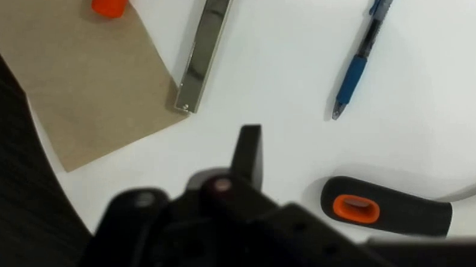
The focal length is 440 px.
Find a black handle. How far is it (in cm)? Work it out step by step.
Position in the image: (407, 209)
Edge pixels: (320, 194), (451, 222)
Apparent span = √((451 - 320)² + (222 - 194)²) = 134 px
Actual span ≈ 10.3 cm
Depth = focal length · actual span / apparent span = 440 · 10.3 / 134 = 33.8 cm
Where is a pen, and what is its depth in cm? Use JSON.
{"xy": [370, 37], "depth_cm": 32.8}
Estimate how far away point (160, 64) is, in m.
0.336
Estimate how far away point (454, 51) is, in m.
0.348
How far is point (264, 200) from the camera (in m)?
0.105
